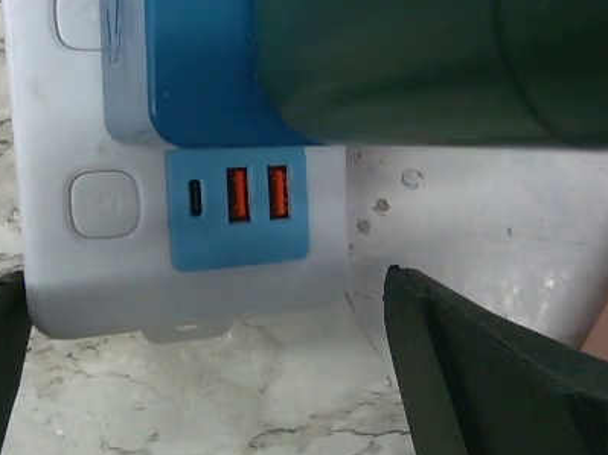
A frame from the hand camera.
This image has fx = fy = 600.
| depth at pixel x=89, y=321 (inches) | 5.2 |
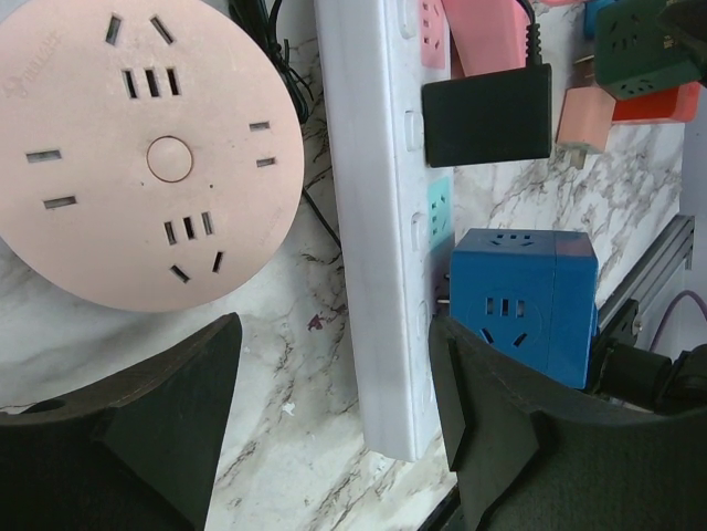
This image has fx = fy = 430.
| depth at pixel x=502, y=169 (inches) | 12.1 |
